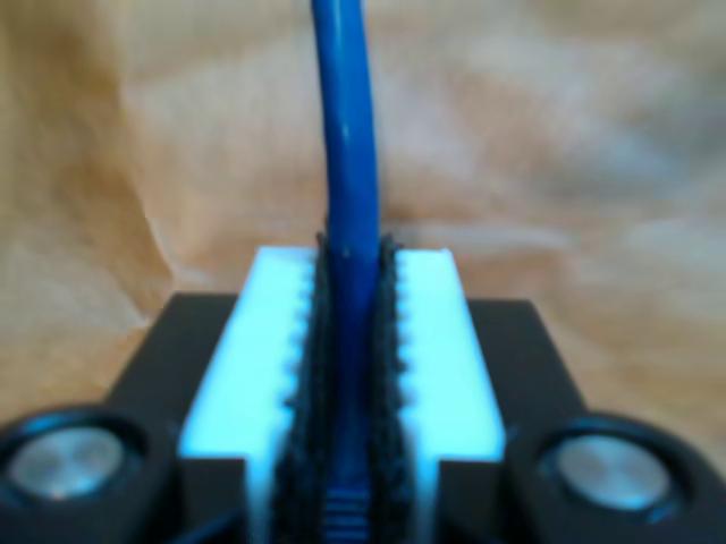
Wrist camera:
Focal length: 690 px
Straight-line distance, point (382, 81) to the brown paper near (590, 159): 0.050 metres.
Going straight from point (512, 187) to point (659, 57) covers 0.041 metres.
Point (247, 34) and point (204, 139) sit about 0.026 metres from each other.
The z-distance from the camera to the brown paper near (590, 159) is 0.156 metres.
